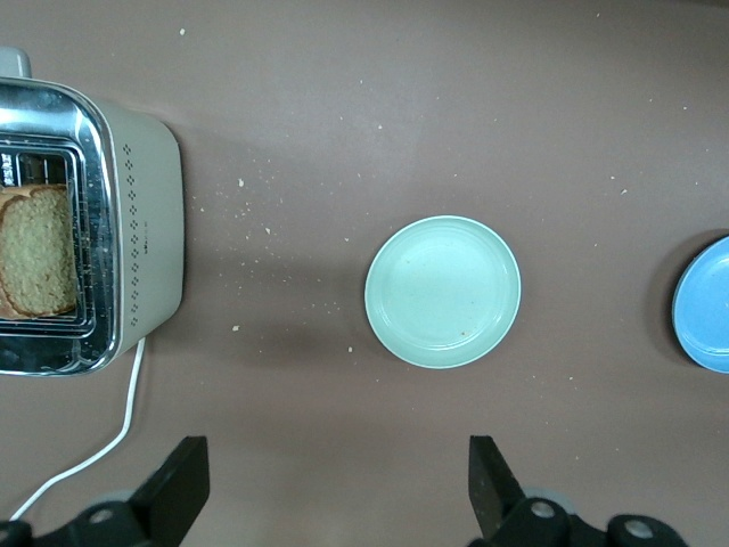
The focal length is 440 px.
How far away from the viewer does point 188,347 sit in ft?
1.88

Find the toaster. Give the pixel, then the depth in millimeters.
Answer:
(142, 228), 413 millimeters

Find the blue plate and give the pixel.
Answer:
(706, 305)

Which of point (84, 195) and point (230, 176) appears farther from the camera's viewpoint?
point (230, 176)

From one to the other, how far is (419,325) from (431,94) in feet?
0.94

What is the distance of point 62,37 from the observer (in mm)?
490

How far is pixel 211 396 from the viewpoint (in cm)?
58.9

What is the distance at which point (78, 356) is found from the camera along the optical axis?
38.3 cm

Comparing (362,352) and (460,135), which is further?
(362,352)

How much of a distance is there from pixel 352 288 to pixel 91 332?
0.29 metres

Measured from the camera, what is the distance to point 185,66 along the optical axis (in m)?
0.50

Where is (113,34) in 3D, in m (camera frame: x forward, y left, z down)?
(0.492, 0.287, -0.274)

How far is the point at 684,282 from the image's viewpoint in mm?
577

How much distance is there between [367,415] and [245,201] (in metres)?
0.33

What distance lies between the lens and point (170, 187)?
0.48 m

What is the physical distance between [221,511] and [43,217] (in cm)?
47.5

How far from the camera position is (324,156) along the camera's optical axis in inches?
21.00

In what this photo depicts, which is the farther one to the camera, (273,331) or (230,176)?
(273,331)

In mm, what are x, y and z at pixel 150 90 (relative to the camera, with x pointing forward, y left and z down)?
(506, 251, -217)

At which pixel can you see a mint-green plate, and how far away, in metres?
(443, 292), 0.571 metres
